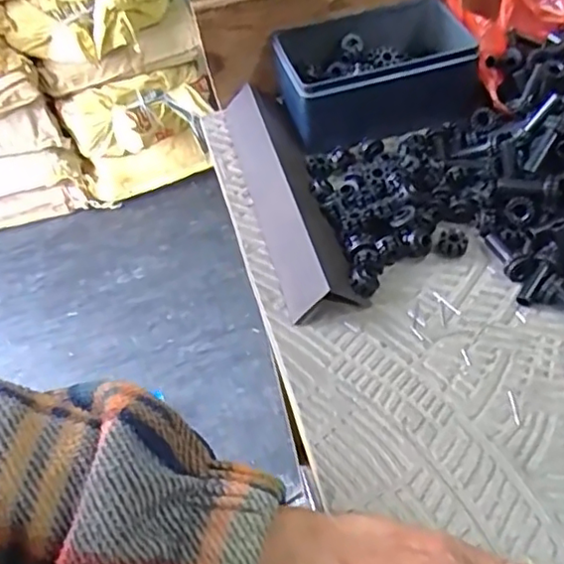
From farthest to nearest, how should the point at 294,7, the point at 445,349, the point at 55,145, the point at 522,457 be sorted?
the point at 55,145 → the point at 294,7 → the point at 445,349 → the point at 522,457

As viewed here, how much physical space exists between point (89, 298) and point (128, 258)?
177mm

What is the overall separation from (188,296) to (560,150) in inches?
49.24

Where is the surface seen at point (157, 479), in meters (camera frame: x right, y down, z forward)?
(-0.051, 0.080, 0.258)

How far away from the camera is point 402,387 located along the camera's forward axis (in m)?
0.351

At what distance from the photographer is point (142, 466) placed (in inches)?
10.23

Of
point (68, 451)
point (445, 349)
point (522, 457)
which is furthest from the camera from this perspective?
point (445, 349)

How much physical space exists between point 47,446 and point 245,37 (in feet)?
1.212

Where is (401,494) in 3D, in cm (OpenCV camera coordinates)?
(6.0, 10.7, 31.0)

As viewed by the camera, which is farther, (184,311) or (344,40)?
(184,311)

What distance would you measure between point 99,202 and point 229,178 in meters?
1.478

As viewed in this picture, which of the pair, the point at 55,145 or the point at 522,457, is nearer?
the point at 522,457

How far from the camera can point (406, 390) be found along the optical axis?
350 millimetres

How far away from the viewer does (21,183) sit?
1.786 metres

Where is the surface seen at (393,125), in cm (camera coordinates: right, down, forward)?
(9.0, -12.6, 50.0)

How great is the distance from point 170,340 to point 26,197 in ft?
2.267

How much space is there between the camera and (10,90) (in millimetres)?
1589

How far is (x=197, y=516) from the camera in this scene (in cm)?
26.6

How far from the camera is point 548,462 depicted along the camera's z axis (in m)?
0.314

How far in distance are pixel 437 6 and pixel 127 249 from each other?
136.5 centimetres

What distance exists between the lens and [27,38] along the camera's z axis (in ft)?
5.294

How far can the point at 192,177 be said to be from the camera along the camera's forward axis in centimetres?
193.7

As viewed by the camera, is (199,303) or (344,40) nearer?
(344,40)
